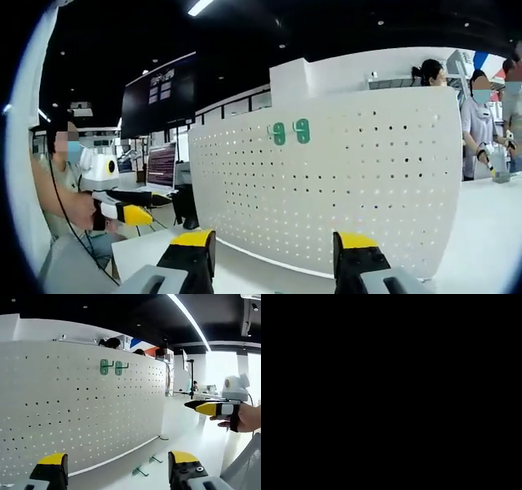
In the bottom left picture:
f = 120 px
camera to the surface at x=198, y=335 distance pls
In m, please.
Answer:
Close to 3.769 m.
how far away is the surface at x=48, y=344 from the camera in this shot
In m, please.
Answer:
Close to 0.207 m.
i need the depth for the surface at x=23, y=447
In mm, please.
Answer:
Roughly 172 mm.
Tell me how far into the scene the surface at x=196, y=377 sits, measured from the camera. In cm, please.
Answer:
Around 496.1 cm.
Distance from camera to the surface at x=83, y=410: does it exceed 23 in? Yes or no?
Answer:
no
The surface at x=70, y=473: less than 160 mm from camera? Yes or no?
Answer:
no
